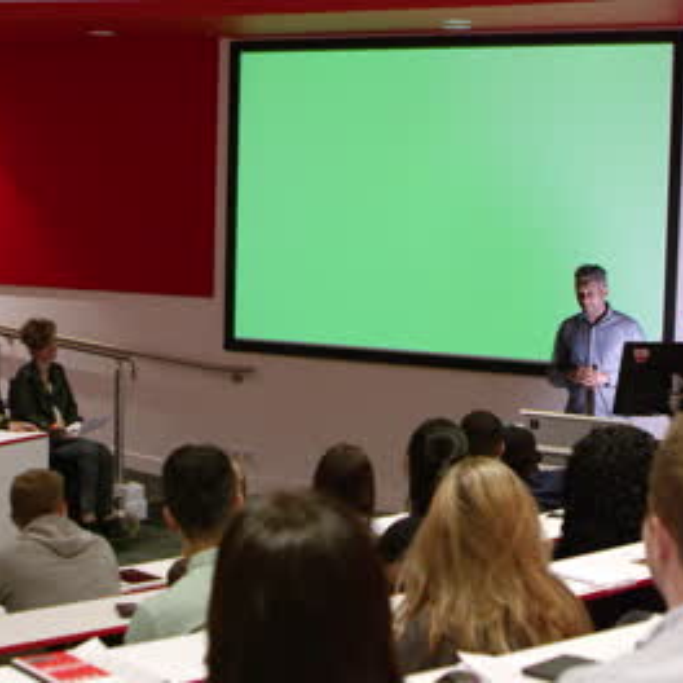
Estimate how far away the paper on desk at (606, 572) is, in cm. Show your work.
Edges: (558, 575), (643, 564)
Real span ≈ 24.2 cm
Span in the image = √((643 − 558)² + (575 − 564)²) = 86 px
Focal length ≈ 1600 px
Distance = focal length × real span ÷ span in the image = 1600 × 24.2 ÷ 86 = 450.2 cm
